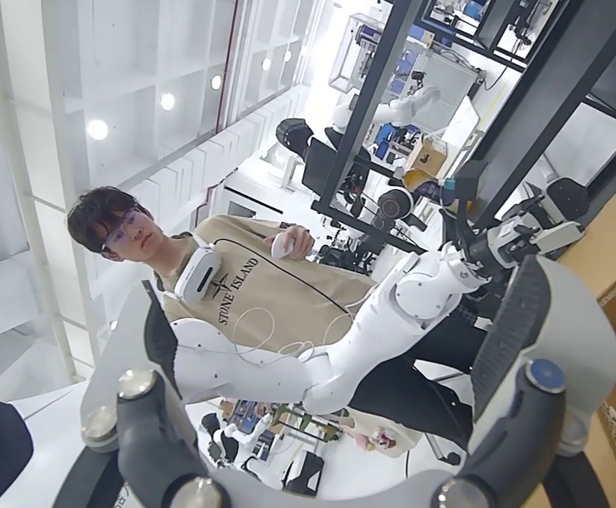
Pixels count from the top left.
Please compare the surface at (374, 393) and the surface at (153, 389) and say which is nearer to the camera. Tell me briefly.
I'd say the surface at (153, 389).
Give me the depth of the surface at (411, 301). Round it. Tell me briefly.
22 inches from the camera.
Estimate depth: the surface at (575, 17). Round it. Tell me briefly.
24 inches, roughly.
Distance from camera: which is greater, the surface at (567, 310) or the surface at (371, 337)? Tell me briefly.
It's the surface at (371, 337).
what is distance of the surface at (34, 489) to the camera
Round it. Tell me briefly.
14 inches.
